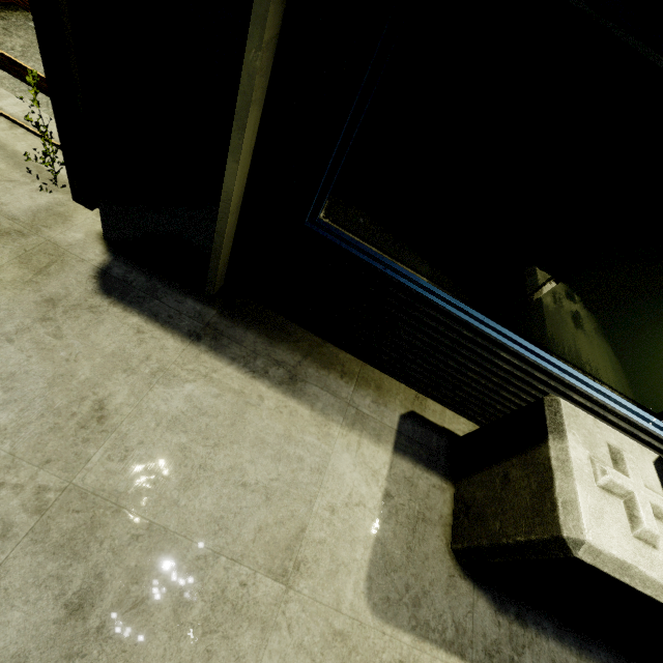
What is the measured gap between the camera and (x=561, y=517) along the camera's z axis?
1721 millimetres

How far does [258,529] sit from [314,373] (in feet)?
3.84

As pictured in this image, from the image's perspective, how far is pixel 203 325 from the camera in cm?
258

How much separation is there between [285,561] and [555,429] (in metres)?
1.82

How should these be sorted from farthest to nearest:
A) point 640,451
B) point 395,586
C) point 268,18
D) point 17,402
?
1. point 640,451
2. point 395,586
3. point 17,402
4. point 268,18

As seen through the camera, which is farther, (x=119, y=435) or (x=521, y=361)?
(x=521, y=361)

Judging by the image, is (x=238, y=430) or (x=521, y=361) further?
(x=521, y=361)

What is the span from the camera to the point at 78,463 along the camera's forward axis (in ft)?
5.92

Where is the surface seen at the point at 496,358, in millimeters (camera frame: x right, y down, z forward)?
(1247, 207, 2502)

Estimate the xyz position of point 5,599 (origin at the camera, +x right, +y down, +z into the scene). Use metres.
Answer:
(-1.42, 1.17, 1.45)

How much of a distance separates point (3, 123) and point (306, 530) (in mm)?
4208

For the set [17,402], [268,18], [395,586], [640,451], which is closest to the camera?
[268,18]

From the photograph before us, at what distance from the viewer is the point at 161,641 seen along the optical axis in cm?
155

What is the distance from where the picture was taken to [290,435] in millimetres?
2359

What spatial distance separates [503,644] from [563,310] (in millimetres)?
2201

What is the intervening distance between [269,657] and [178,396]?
1502 millimetres

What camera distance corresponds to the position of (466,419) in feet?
10.2

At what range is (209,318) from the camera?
8.66 feet

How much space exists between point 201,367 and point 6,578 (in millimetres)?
1341

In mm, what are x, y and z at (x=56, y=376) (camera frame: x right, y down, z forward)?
(-1656, 271, 1996)

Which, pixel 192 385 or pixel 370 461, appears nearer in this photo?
pixel 192 385

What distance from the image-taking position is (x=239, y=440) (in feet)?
7.23

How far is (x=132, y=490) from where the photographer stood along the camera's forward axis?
183 cm
